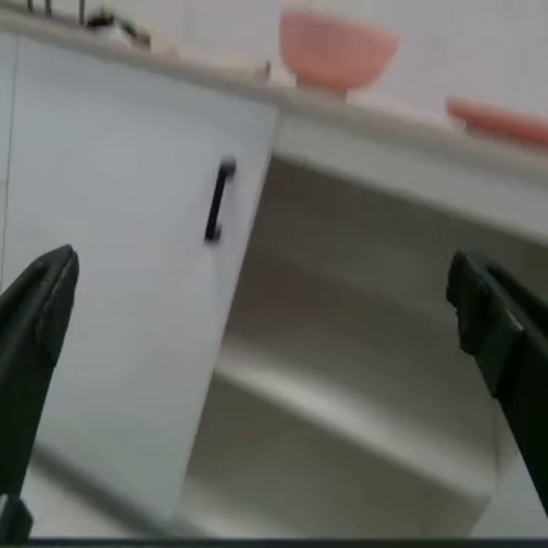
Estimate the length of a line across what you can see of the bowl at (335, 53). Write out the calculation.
True size ≈ 12.4 cm
Edges: (281, 43), (387, 63)
Size in pixels = sqrt((387 - 281)^2 + (63 - 43)^2) = 108 px
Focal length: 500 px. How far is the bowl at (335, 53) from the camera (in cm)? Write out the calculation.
Distance from the camera = focal length * true size / size in pixels = 500 * 12.4 / 108 = 57.4 cm
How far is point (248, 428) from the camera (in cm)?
92.8
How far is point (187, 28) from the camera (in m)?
1.172
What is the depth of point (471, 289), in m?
0.108
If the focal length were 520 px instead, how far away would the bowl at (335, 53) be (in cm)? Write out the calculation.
Distance from the camera = focal length * true size / size in pixels = 520 * 12.4 / 108 = 59.7 cm
